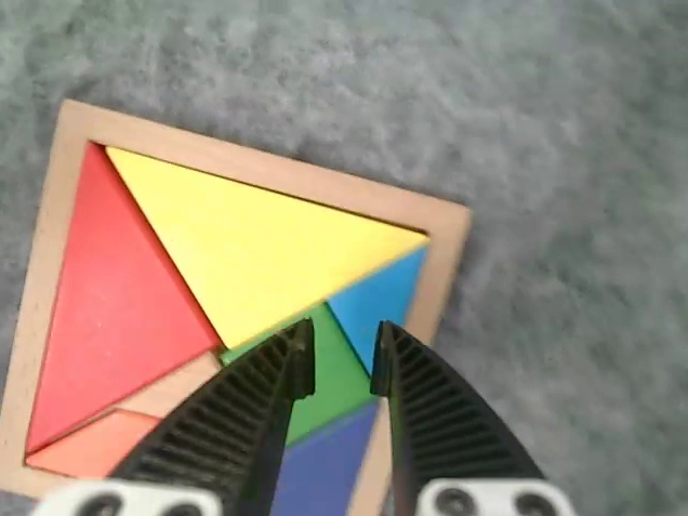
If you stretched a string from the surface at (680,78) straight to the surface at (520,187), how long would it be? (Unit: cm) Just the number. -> 5.8
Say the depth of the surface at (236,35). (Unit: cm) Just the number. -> 14.3
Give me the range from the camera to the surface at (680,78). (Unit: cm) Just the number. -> 14.8
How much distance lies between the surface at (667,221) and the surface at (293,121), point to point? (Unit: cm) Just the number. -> 12.0
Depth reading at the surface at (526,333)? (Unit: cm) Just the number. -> 15.9
